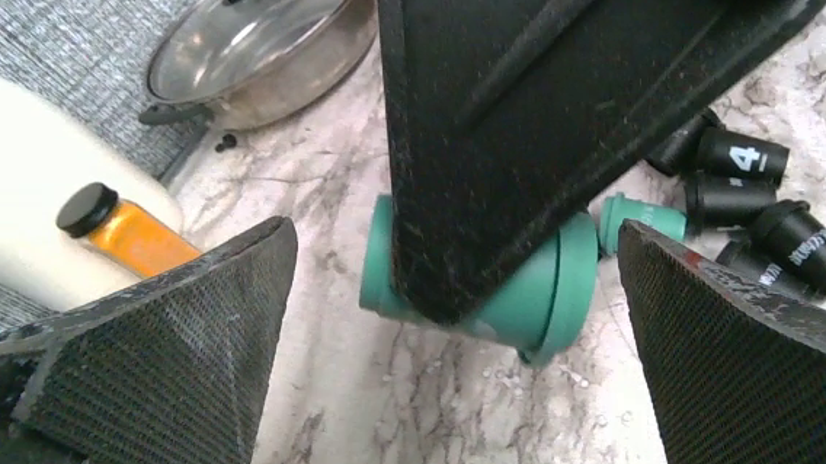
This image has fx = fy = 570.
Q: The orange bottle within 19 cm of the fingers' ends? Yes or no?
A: No
